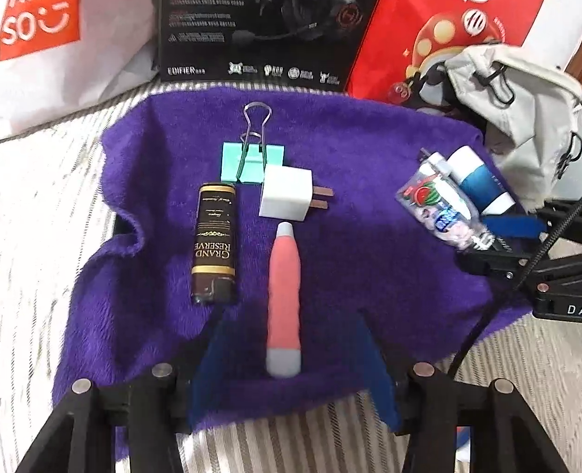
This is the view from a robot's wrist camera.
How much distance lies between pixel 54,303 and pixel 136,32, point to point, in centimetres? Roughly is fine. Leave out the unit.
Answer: 24
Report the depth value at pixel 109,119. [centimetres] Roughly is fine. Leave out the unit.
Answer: 21
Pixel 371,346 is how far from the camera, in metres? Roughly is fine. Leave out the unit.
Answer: 0.09
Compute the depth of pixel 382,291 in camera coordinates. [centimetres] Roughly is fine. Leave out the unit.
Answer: 17
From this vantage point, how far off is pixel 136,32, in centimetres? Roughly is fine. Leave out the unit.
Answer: 19
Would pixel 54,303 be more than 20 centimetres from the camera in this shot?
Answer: No.
